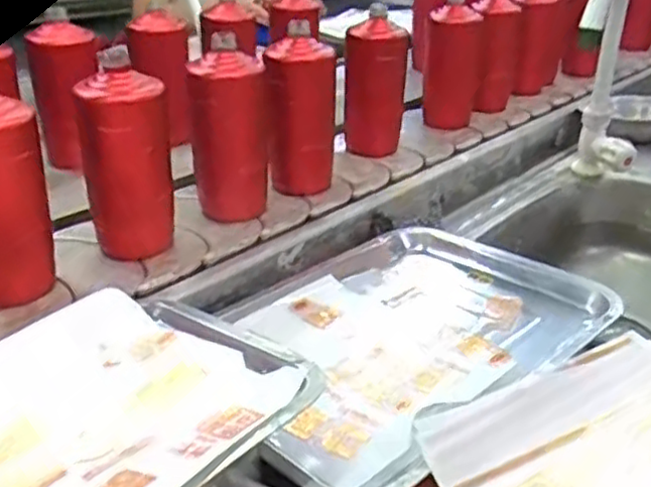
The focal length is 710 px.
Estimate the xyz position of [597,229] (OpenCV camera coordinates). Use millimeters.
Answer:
(358, -19, 933)

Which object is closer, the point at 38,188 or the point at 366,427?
the point at 366,427

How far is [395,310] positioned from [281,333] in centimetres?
10.9

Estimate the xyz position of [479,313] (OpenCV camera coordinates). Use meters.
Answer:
(0.140, 0.063, 0.645)

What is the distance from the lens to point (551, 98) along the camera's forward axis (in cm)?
122.9

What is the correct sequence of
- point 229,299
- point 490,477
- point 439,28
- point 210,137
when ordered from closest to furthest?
1. point 490,477
2. point 229,299
3. point 210,137
4. point 439,28

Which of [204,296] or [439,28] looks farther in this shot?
[439,28]

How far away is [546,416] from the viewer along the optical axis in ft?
1.594

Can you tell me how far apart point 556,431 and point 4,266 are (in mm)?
471

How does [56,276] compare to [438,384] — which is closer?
[438,384]

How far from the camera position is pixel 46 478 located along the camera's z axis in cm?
40.4

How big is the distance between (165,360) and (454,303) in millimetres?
283

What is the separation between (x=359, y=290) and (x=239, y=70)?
0.261 metres

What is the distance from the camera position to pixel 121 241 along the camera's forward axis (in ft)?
2.260

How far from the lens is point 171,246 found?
28.78 inches

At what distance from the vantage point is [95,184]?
0.678 meters

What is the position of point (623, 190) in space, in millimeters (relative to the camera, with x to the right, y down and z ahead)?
(410, -74, 975)

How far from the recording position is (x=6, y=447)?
426 millimetres

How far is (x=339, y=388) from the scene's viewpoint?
1.792ft

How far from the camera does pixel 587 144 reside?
0.967 meters

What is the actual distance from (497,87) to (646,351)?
71.7 cm

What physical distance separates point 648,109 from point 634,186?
275 mm

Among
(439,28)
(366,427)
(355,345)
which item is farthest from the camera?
(439,28)
